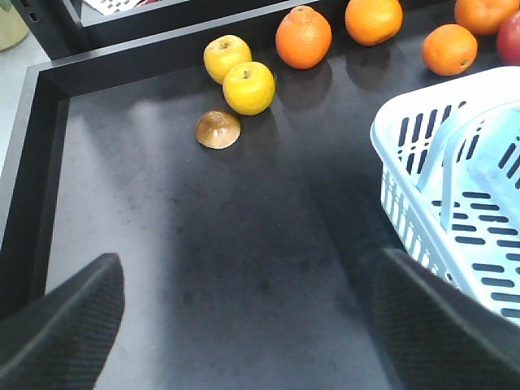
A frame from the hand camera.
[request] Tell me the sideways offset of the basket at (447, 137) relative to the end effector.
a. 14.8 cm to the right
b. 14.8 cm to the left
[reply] a
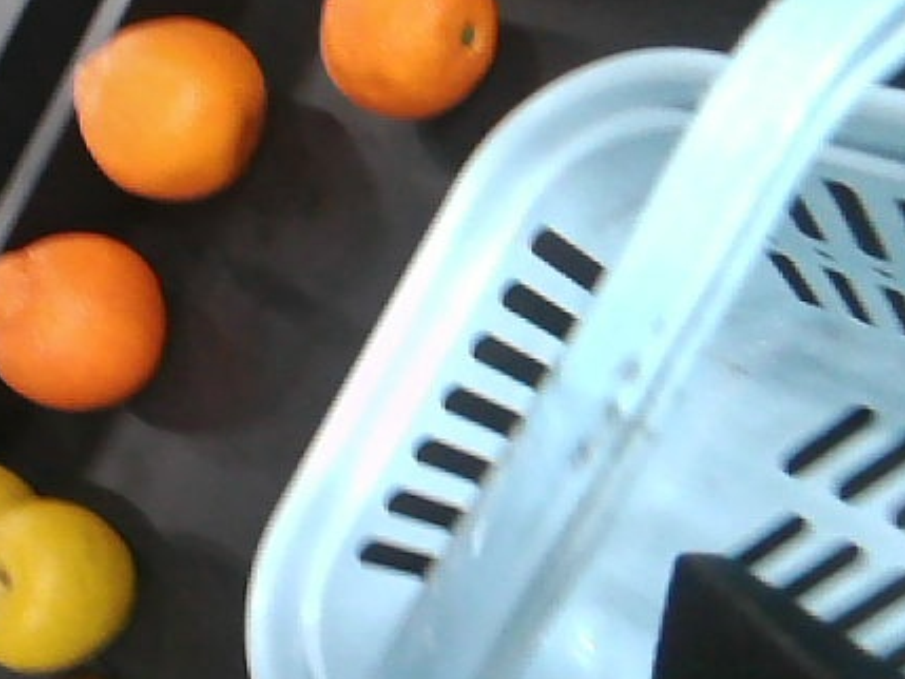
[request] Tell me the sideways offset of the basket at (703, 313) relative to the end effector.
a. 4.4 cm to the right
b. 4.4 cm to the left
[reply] a
